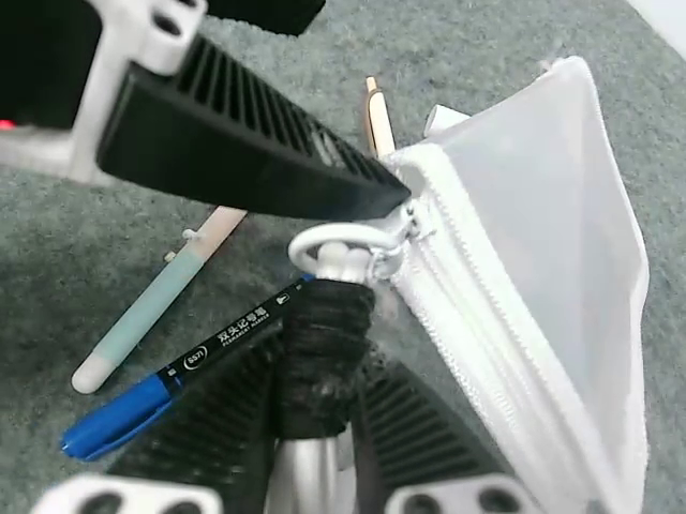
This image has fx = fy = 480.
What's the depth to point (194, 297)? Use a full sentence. The estimated depth of point (194, 297) from the camera is 21.8 cm.
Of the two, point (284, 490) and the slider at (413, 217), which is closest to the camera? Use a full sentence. Looking at point (284, 490) and the slider at (413, 217), the camera sits closer to point (284, 490).
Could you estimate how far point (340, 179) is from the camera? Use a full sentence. The camera is separated from point (340, 179) by 9.9 cm.
